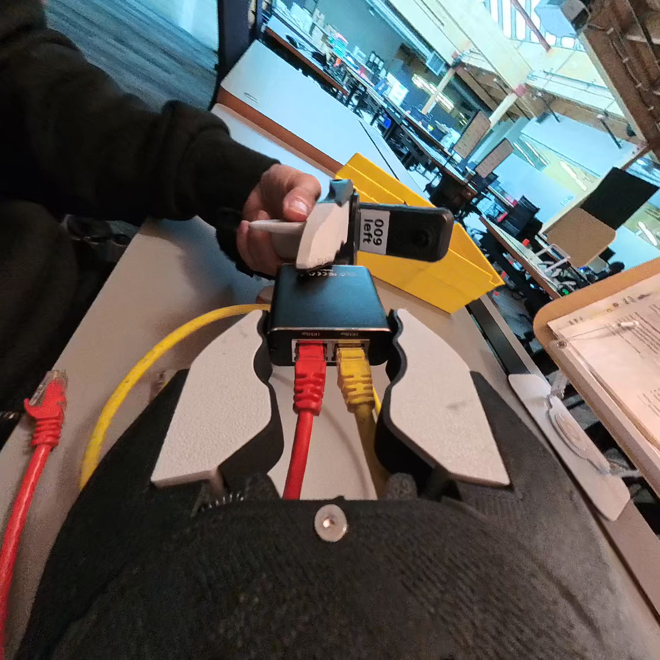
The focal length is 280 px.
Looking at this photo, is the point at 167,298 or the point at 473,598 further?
the point at 167,298

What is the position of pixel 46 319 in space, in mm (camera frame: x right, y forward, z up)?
(-197, 192, 7)

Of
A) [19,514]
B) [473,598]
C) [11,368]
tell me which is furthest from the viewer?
[11,368]

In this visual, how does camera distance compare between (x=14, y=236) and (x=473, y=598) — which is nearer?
(x=473, y=598)

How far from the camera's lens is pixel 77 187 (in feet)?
0.769

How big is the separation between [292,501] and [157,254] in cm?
26.6

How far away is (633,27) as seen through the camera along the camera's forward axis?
3.903 meters

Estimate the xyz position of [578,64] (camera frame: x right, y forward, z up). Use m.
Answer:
(4.272, 4.756, 4.561)

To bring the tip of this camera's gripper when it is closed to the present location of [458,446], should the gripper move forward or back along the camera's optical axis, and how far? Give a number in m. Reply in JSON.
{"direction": "back", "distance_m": 0.077}

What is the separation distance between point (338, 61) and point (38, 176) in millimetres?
5664

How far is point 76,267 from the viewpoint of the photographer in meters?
0.235

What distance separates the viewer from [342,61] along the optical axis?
4.262 meters

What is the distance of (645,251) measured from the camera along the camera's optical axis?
4.416 metres

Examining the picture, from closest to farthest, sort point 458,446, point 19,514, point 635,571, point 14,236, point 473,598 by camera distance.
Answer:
point 473,598, point 458,446, point 19,514, point 14,236, point 635,571

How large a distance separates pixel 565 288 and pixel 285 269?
200.7 cm

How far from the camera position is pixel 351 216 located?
21.6cm

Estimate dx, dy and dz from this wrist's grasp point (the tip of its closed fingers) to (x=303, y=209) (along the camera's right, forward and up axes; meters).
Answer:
(-0.017, 0.027, 0.067)

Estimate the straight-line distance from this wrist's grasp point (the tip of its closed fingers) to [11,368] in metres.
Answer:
0.193

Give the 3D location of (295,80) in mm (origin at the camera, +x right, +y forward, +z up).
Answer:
(-146, 1156, 1041)

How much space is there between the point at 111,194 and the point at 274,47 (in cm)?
299.9

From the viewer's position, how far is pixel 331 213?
158 mm

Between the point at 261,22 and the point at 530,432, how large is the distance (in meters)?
3.504

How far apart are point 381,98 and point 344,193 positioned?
5496mm

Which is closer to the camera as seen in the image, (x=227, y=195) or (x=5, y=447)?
(x=5, y=447)

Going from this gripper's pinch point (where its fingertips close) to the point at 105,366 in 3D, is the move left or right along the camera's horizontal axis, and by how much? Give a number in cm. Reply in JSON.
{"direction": "left", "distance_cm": 14.1}

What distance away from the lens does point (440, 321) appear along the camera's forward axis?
19.47 inches

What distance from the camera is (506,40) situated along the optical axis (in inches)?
191.49
